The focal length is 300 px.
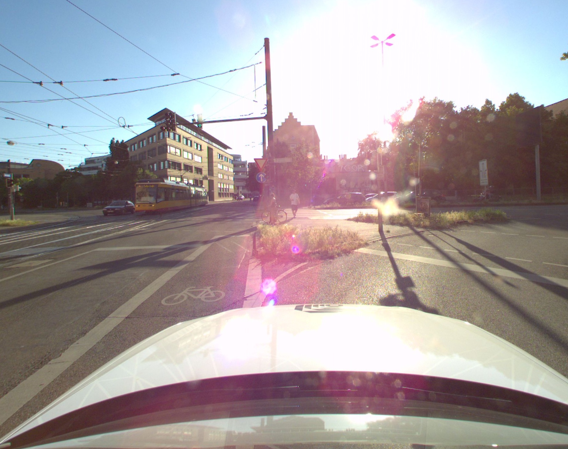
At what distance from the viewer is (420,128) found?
54871 mm

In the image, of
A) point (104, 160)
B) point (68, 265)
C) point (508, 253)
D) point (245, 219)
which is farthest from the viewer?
point (104, 160)

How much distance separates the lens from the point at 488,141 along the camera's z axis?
1390 inches

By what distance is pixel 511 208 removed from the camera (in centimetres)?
1822

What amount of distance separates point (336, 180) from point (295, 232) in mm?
43697

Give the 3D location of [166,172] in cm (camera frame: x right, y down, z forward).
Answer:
(-2634, -1180, 6957)

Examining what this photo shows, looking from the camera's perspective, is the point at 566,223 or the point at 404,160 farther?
the point at 404,160

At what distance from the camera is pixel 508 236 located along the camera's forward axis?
9.14 meters

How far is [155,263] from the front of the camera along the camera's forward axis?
729 cm

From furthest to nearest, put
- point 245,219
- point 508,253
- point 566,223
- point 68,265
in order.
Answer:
point 245,219 → point 566,223 → point 68,265 → point 508,253

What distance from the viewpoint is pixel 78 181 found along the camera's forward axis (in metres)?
75.6

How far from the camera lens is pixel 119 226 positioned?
707 inches

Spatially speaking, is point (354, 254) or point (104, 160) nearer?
point (354, 254)

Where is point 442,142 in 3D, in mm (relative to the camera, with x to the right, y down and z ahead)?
(27325, -13894, 47161)

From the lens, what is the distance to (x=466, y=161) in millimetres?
36444

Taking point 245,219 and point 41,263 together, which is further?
point 245,219

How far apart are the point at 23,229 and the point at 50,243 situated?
9.93m

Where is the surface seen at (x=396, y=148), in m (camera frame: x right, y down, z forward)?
(15.62, -10.34, 38.83)

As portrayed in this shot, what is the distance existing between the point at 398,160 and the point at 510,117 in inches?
573

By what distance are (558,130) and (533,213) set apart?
27.6m

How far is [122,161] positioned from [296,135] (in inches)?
1620

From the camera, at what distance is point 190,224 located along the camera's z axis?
17.0m

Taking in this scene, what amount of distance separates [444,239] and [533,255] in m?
2.69
